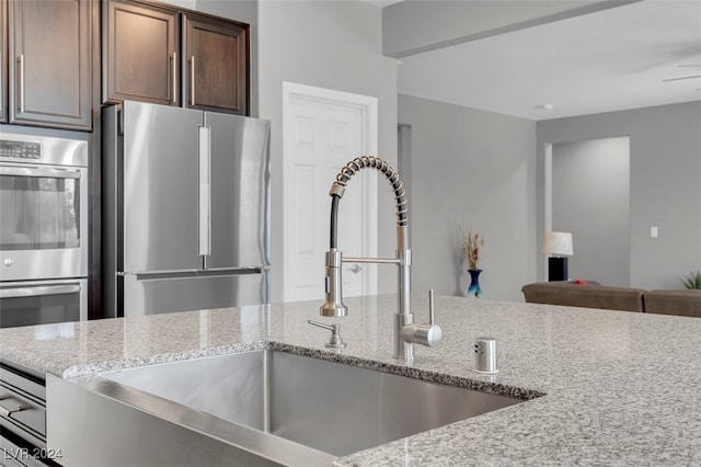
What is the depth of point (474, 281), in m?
7.730
